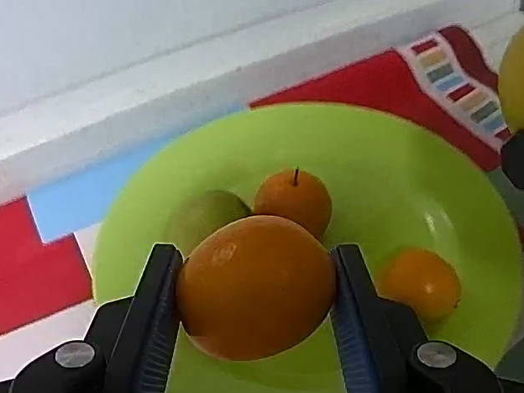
Q1. How wide is the orange @ column 258, row 285 where the fingers would close on it? [m] Tell me briefly.
A1. The width of the orange @ column 258, row 285 is 0.034 meters.

Q2. I need to know which is nearer the camera, the green plate or the orange @ column 258, row 285. Answer in a sentence.
A2. For the green plate versus the orange @ column 258, row 285, closer to the camera is the orange.

Q3. If you stretched a string from the green plate @ column 397, row 184 straight to the orange @ column 258, row 285, how long would it be? [m] Answer in a sentence.
A3. The direct distance between the green plate @ column 397, row 184 and the orange @ column 258, row 285 works out to 0.211 meters.

